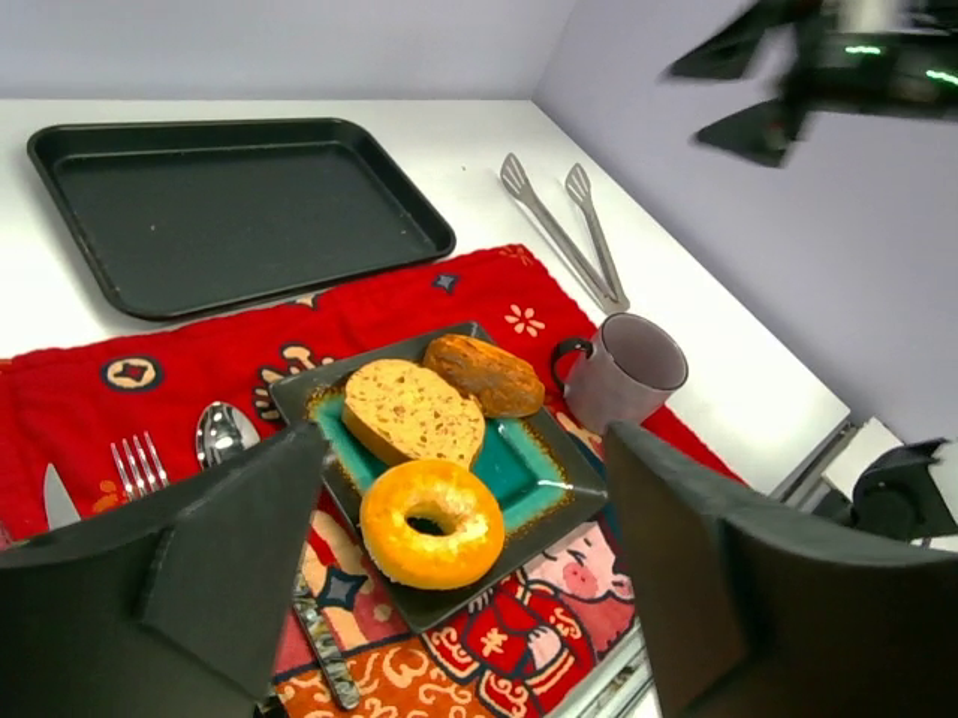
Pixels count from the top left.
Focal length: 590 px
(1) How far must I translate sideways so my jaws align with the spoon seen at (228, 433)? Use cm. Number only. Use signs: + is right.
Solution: -16.4
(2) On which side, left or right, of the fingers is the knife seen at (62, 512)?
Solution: left
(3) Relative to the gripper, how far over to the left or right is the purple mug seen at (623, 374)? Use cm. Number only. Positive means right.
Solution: +12.5
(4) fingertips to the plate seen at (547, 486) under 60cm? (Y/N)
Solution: Y
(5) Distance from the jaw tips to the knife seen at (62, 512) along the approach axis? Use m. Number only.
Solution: 0.066
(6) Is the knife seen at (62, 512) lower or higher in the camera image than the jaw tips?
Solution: lower
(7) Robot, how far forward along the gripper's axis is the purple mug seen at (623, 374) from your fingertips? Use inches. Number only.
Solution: 8.9
